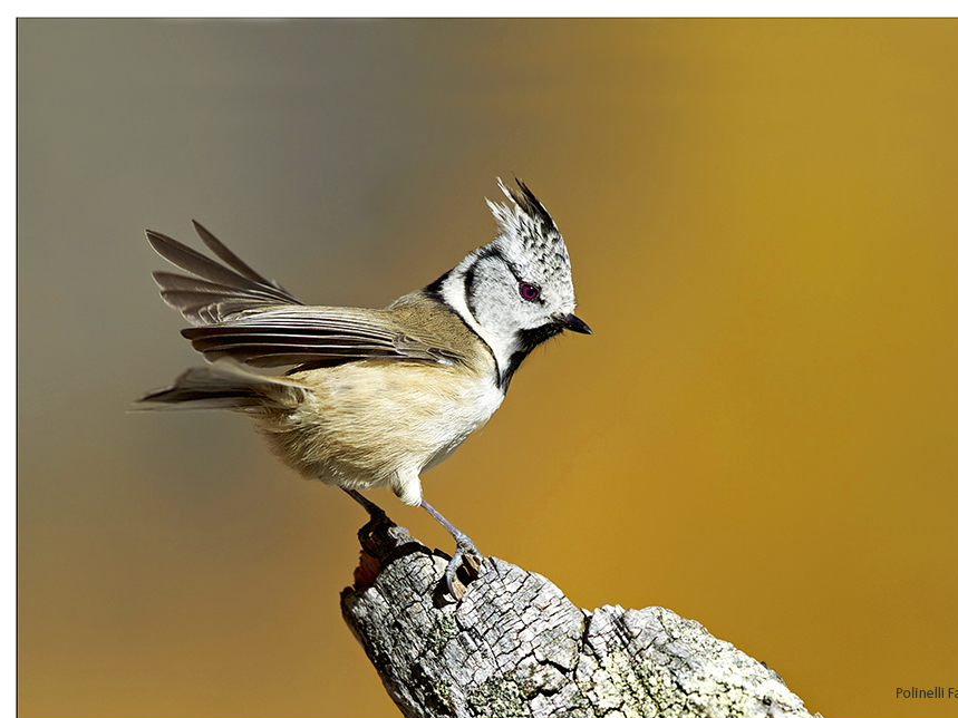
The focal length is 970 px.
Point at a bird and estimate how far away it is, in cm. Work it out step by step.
Pixel: (373, 356)
Edges: (135, 403), (590, 329)
Span in pixels = √((590 − 135)² + (403 − 329)²) = 461 px
Actual span ≈ 11.2 cm
Distance from the camera = focal length × actual span ÷ span in pixels = 970 × 11.2 ÷ 461 = 23.6 cm
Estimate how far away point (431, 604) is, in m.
0.219
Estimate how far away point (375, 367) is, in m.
0.234
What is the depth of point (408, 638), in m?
0.219
